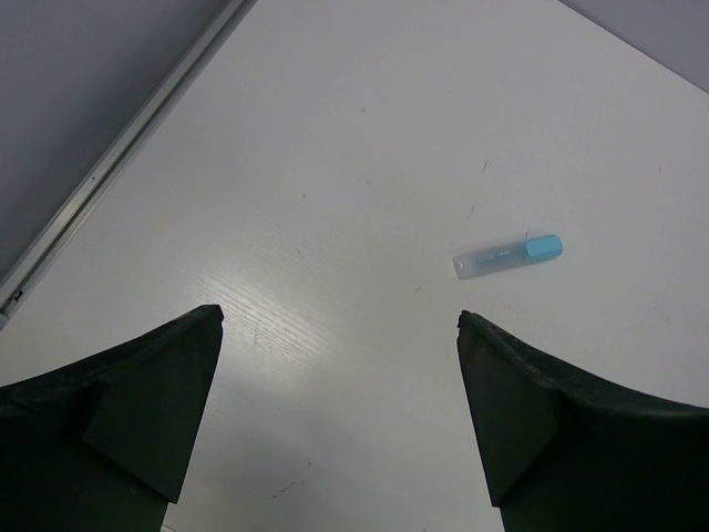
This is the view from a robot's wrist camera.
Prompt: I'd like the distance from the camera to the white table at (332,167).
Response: 42.5 cm

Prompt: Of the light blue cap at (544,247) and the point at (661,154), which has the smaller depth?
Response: the light blue cap at (544,247)

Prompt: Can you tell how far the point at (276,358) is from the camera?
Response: 37.7 cm

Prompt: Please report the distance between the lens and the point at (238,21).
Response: 44.5 cm

